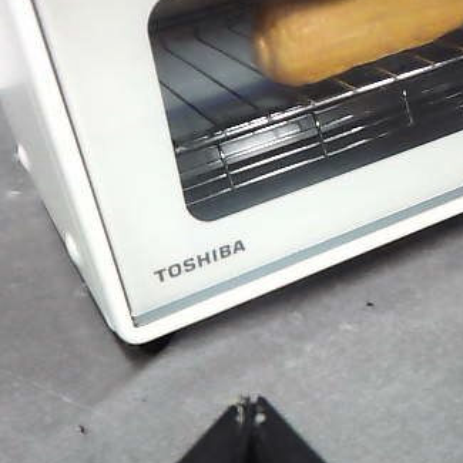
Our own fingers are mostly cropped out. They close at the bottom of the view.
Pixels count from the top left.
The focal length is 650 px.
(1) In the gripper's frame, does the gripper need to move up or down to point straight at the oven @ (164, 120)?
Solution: up
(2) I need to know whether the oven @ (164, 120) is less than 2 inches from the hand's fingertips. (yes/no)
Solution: no
